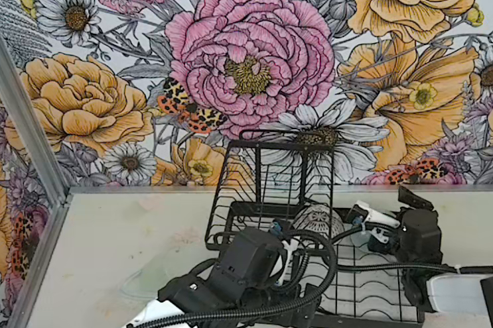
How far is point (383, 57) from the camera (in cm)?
101.3
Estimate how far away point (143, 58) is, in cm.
101.0
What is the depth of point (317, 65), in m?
1.026
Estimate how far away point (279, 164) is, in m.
1.212
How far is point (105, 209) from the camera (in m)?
1.211
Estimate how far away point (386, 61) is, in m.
1.020
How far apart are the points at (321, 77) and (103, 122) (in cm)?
49.6
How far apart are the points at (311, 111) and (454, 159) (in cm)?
38.4
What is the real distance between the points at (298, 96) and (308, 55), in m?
0.097
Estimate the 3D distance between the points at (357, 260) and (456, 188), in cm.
38.2
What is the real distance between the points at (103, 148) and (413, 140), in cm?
72.5
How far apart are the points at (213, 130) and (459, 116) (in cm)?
55.4
